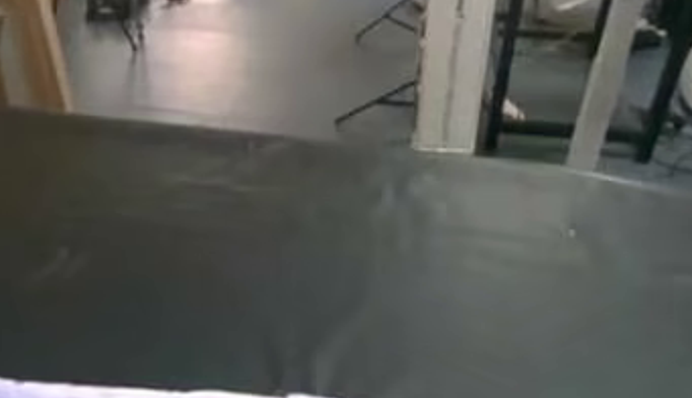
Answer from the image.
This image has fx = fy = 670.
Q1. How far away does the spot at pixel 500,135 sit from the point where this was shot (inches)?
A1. 98.2 in

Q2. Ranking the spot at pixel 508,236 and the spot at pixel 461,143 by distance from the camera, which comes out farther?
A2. the spot at pixel 461,143

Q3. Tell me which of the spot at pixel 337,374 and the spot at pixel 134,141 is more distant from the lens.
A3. the spot at pixel 134,141

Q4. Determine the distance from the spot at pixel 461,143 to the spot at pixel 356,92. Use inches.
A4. 58.5 in

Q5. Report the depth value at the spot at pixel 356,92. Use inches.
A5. 111.0 in

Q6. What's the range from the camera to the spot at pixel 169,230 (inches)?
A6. 20.2 in

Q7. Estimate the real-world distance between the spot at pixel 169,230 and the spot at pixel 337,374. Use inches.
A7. 7.8 in

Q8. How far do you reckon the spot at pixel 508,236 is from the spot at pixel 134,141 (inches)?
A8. 14.1 in

